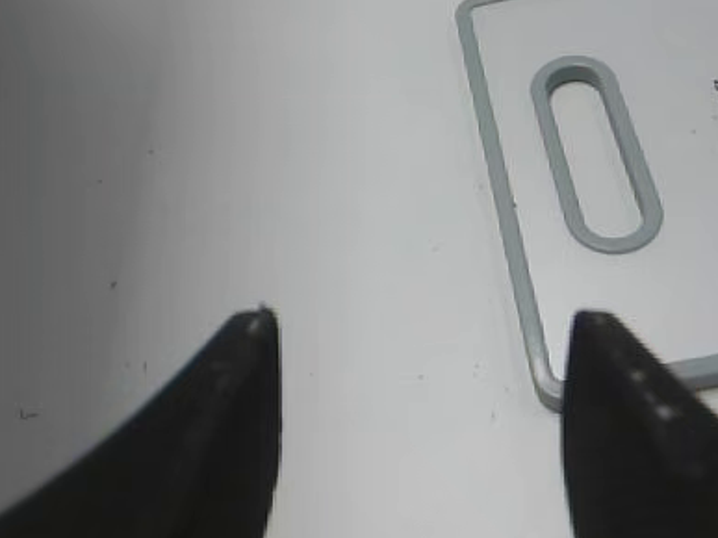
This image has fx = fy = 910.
<question>Would you say the cutting board seen at (696, 279) is less than 19 cm from the gripper's fingertips?</question>
<answer>No</answer>
